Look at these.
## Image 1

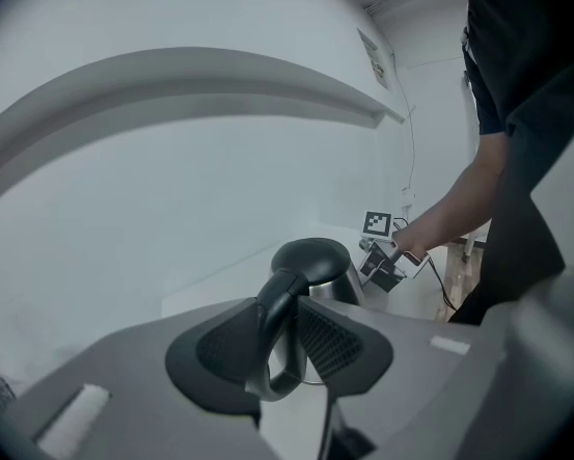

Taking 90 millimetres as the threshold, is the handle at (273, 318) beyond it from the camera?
Yes.
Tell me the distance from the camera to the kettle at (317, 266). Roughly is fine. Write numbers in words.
One hundred forty-eight millimetres.
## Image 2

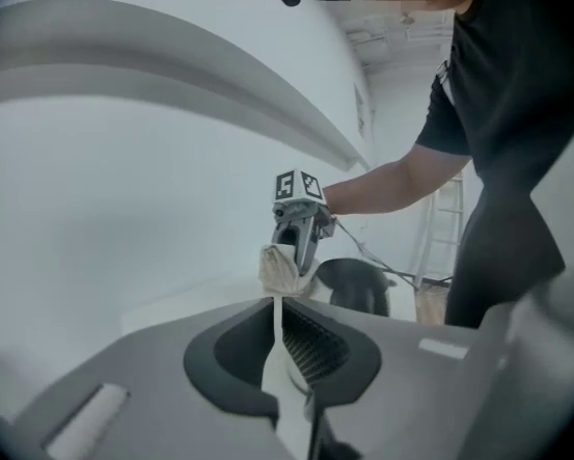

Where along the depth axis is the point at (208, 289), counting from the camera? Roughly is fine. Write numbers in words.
Four hundred sixty-nine millimetres.
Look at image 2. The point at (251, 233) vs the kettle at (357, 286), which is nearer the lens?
The kettle at (357, 286).
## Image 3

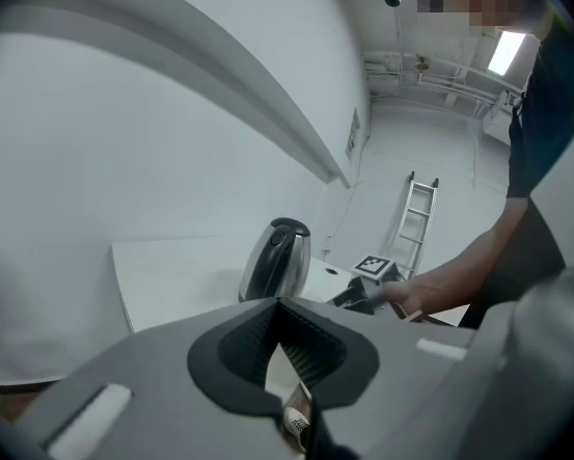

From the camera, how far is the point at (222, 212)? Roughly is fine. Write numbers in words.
Six hundred ninety-one millimetres.
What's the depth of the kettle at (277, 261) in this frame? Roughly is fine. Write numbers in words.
Two hundred forty-nine millimetres.
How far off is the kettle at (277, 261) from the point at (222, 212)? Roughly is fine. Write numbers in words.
Five hundred forty-one millimetres.
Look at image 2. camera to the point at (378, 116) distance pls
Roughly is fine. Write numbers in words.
One thousand six hundred four millimetres.
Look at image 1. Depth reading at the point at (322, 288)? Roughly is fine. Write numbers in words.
One hundred forty-five millimetres.
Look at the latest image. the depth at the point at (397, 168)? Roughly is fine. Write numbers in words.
One thousand eight hundred twenty-seven millimetres.
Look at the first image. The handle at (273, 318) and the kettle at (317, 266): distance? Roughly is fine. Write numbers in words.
Sixty-two millimetres.
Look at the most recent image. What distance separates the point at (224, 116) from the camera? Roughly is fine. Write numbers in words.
Five hundred three millimetres.
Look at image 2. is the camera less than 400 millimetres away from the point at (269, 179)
No.
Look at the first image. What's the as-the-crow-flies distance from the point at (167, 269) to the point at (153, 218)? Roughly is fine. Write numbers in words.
One hundred seventy-five millimetres.
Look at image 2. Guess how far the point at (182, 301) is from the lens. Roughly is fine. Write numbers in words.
Three hundred ninety-one millimetres.
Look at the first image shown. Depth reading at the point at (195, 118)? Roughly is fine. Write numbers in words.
Three hundred eighty-nine millimetres.
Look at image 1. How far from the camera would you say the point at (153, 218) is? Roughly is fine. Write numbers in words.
Three hundred eighty-three millimetres.
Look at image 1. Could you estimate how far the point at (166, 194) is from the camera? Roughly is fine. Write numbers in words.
Three hundred ninety-five millimetres.
